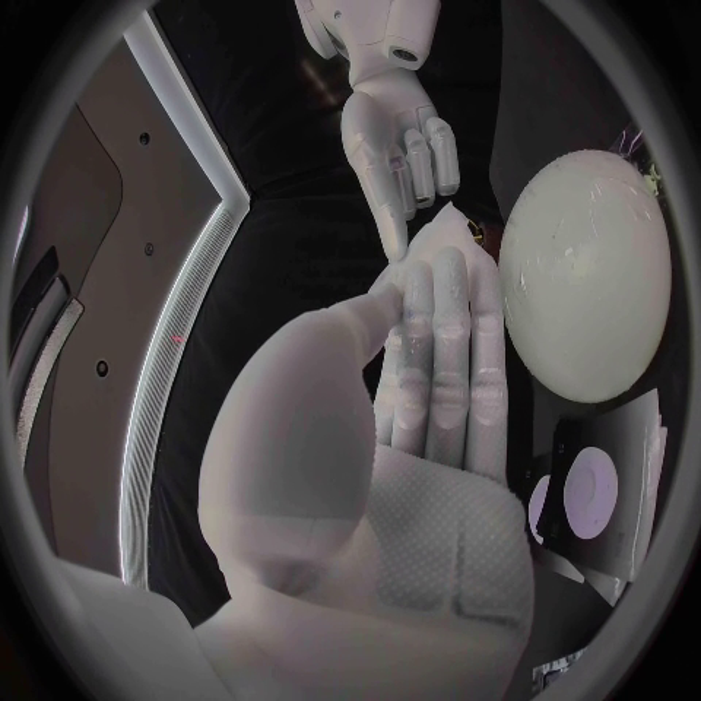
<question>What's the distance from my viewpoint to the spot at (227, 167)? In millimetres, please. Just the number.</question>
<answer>1043</answer>
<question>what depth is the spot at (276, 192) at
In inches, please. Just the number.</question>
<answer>48.4</answer>
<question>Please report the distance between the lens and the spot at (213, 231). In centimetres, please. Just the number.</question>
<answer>113.2</answer>
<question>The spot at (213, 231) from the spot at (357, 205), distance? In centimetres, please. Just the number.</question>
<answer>104.7</answer>
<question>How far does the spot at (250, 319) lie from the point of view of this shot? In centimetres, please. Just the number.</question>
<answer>94.9</answer>
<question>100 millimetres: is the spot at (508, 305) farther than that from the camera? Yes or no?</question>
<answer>yes</answer>
